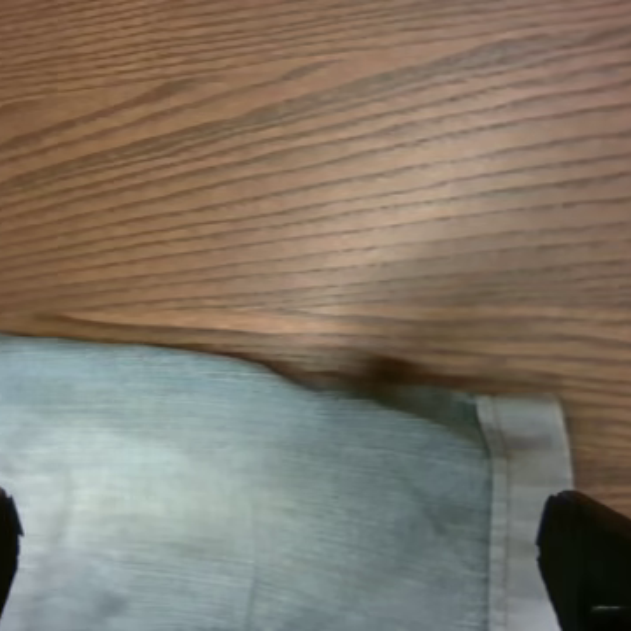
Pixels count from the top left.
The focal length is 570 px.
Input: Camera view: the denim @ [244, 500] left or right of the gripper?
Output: left
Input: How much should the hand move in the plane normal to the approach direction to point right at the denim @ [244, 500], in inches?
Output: left 0.7 inches and down 5.9 inches
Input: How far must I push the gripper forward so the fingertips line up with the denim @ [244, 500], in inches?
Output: 6.6 inches
